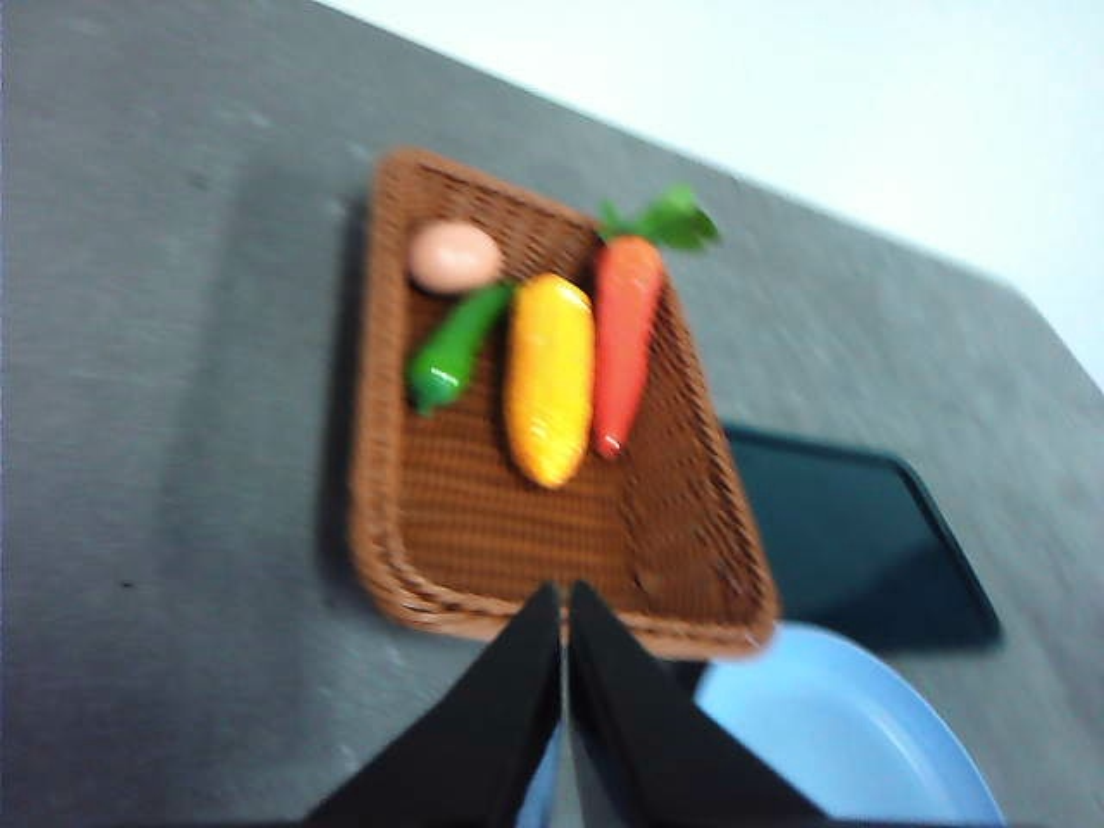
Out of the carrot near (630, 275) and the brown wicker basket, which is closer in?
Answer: brown wicker basket
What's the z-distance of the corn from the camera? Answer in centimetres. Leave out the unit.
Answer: 39.8
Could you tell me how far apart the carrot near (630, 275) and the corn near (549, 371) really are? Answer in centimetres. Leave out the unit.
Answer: 10.6
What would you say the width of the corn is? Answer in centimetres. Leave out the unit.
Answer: 4.4
